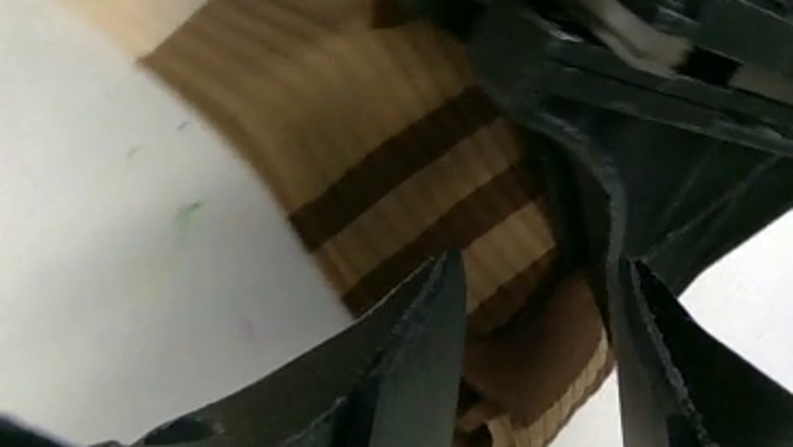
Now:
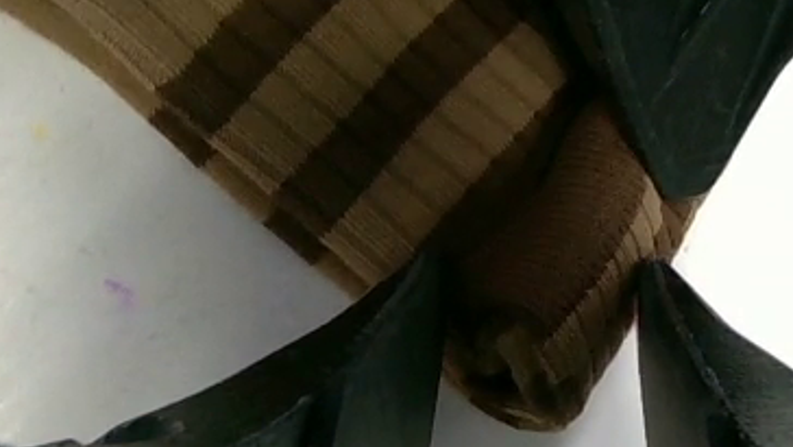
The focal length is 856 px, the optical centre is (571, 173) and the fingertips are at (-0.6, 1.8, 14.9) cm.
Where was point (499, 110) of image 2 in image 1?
[509, 255]
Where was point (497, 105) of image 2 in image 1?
[508, 252]
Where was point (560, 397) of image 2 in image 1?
out of view
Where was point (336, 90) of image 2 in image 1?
[408, 225]
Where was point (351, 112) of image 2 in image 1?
[413, 240]
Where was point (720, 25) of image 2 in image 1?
[675, 243]
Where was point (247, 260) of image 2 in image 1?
[327, 321]
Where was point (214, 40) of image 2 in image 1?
[341, 181]
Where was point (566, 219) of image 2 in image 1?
[547, 348]
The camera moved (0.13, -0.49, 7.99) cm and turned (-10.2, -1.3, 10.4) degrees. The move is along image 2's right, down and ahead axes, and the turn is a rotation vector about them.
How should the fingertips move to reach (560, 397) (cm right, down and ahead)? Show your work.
In image 1: out of view, so can't triangulate
Depth: about 14.4 cm
Right of the camera = (x - centre x) * depth / focal length = (560 - 571) * 14.4 / 856 = -0.2 cm
Down from the camera = (y - centre y) * depth / focal length = (397 - 173) * 14.4 / 856 = 3.8 cm
Offset = (right, down, depth) - fingertips = (-0.2, 3.8, 14.4) - (-0.6, 1.8, 14.9) = (0.4, 2.0, -0.5) cm
Would the fingertips close on that exact spot? yes
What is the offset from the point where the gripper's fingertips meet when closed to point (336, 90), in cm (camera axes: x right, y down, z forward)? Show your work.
In image 1: (408, 225)
Lens distortion: small
With the camera's turn undone = (408, 225) rotated by (10.2, 1.3, -10.4) degrees = (426, 100)
Disparity in x = 426 - 336 = 90 px
Pixels from centre = 426 - 571 = -145 px
Depth = (focal length * move right - pixels from centre * move ahead) / disparity = (856 * 0.13 - (-145) * 7.99) / 90 = (111.28 - (-1158.55)) / 90 = 1269.83 / 90 = 14.1 cm
Right of the camera = (x - centre x) * depth / focal length = (336 - 571) * 14.1 / 856 = -3.9 cm
Down from the camera = (y - centre y) * depth / focal length = (90 - 173) * 14.1 / 856 = -1.4 cm
Offset = (right, down, depth) - fingertips = (-3.9, -1.4, 14.1) - (-0.6, 1.8, 14.9) = (-3.3, -3.2, -0.8) cm
Would the fingertips close on that exact spot? no
